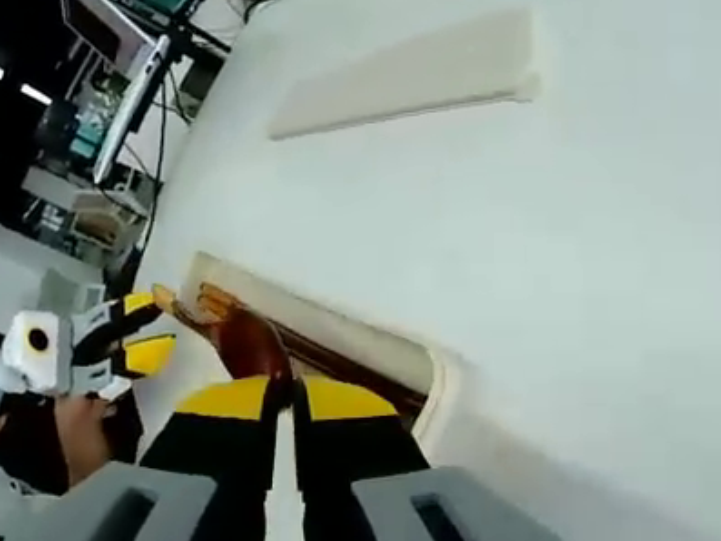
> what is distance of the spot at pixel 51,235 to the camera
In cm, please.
Around 397.7 cm
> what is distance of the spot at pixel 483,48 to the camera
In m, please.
Around 0.169 m
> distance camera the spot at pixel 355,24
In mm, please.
Around 281 mm
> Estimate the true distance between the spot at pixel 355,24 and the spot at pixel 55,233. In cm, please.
Around 556.6 cm
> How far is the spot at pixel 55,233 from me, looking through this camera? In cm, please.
Around 401.2 cm
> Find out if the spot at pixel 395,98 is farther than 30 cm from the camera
Nope
